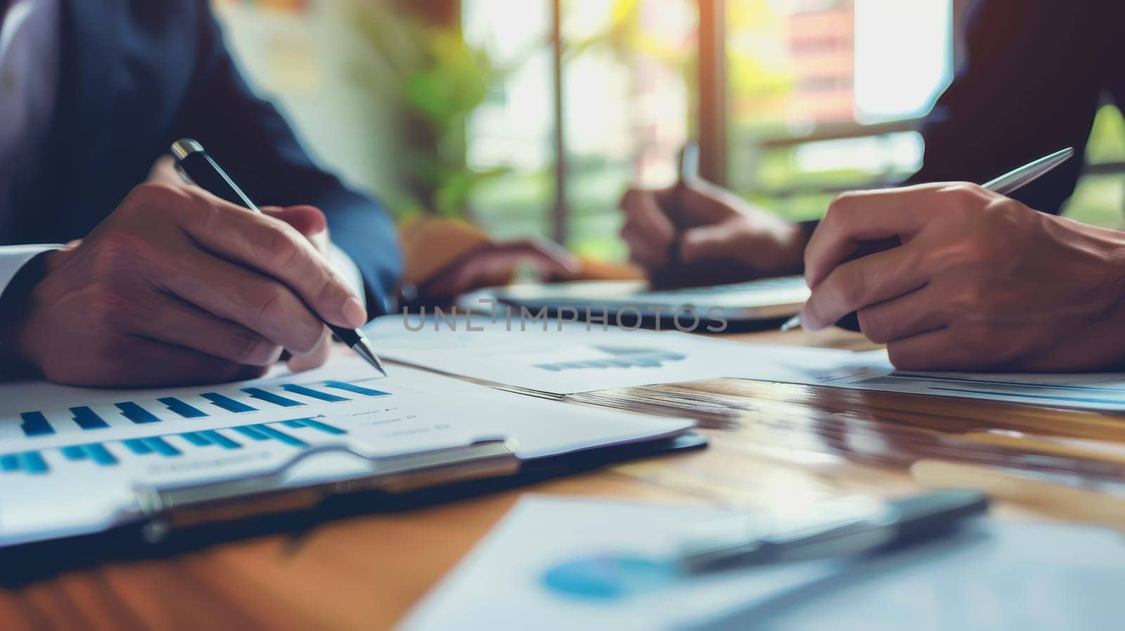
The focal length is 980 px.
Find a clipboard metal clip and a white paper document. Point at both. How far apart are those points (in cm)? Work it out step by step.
Clipboard metal clip: at (309, 496), depth ≈ 27.0 cm
White paper document: at (585, 356), depth ≈ 52.3 cm
Offset in the image plane ≈ 8.6 cm
Depth offset = 52.3 - 27.0 = 25.3 cm
Total distance = √(offset in the image plane² + depth offset²) = √(8.6² + 25.3²) = 26.7 cm
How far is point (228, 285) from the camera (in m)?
0.424
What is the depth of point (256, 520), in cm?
26.5
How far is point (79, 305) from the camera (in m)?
0.439
